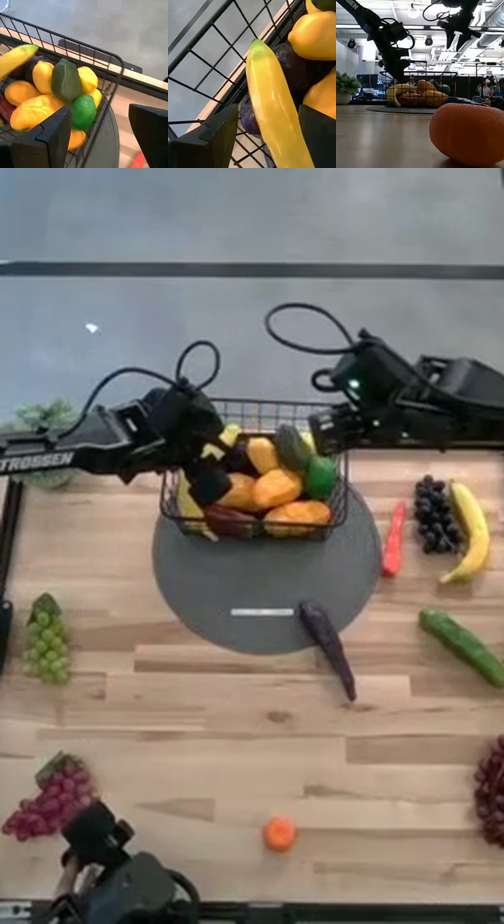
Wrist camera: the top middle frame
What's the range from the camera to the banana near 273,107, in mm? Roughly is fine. 125
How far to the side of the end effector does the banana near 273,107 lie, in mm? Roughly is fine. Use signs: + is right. 3
